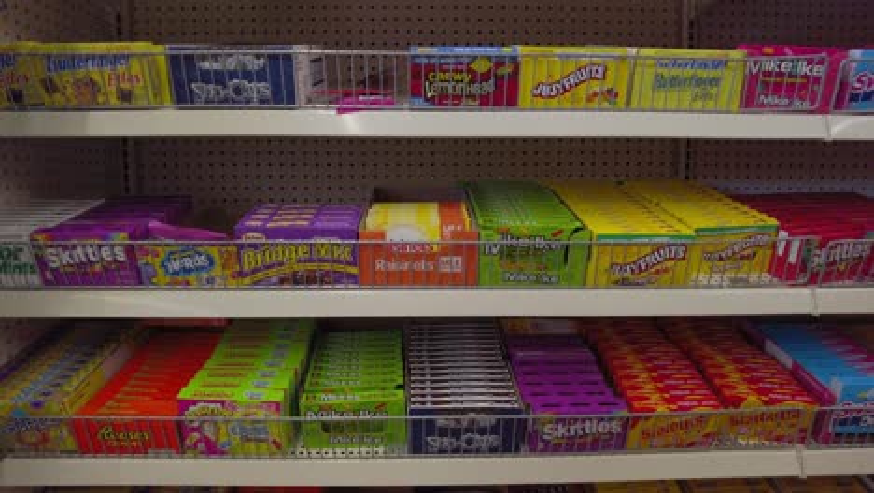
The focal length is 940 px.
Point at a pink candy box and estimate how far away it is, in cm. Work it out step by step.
Location: (790, 77)
Opposite edges: (747, 79), (837, 75)
Size in pixels = sqrt((837 - 747)**2 + (79 - 75)**2) = 90 px
True size ~ 13.2 cm
Distance = focal length * true size / size in pixels = 940 * 13.2 / 90 = 137.9 cm
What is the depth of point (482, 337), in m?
1.62
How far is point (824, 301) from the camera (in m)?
1.40
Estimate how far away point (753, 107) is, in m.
1.38
